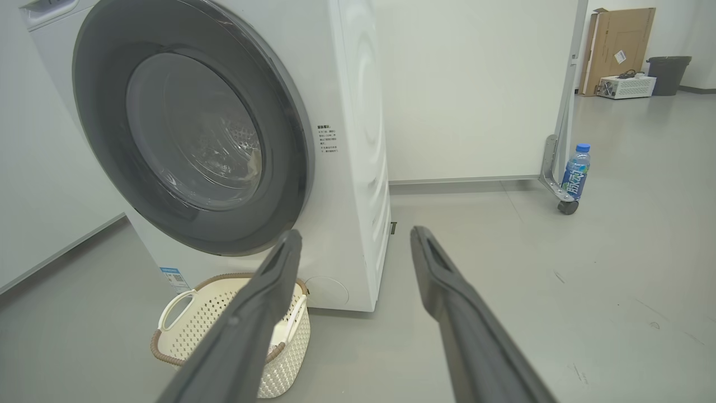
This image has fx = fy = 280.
depth from camera for the spot at pixel x=447, y=81 -> 94.0 cm
Which of the white partition located at x=475, y=84 and the spot at pixel x=518, y=308 is the camera farther from? -> the white partition located at x=475, y=84
Quick one: depth of the cardboard box located at x=618, y=33? -> 191.6 cm
